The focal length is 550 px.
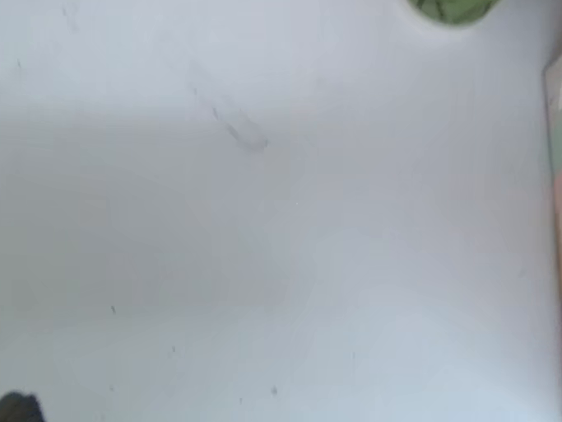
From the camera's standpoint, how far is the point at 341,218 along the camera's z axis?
314mm

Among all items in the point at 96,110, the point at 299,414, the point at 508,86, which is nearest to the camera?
the point at 299,414

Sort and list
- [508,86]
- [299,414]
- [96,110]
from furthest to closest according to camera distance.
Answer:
[508,86] > [96,110] > [299,414]

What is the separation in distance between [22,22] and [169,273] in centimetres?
16.8

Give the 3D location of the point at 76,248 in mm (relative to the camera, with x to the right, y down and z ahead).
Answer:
(-105, 16, 302)

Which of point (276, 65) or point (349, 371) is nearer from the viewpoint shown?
point (349, 371)

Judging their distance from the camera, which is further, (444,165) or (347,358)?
(444,165)

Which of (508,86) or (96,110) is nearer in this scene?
(96,110)

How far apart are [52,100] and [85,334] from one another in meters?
0.122

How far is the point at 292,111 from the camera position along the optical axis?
1.068ft

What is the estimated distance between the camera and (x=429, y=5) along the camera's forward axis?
12.51 inches

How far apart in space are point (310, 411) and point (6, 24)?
0.267 metres

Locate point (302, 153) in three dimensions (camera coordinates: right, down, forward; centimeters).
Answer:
(1.3, -3.3, 32.0)

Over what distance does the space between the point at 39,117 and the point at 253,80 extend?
4.79 inches

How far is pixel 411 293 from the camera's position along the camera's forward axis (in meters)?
0.307

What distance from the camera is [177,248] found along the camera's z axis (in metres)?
0.305

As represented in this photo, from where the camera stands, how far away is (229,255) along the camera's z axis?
306mm

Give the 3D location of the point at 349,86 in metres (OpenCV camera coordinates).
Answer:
(0.043, -0.073, 0.332)

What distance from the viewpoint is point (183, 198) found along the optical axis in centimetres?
31.1

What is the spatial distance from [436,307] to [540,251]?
71mm

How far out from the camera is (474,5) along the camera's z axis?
1.003 ft

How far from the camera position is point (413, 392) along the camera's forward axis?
29.7 cm

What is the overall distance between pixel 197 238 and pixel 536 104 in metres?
0.224
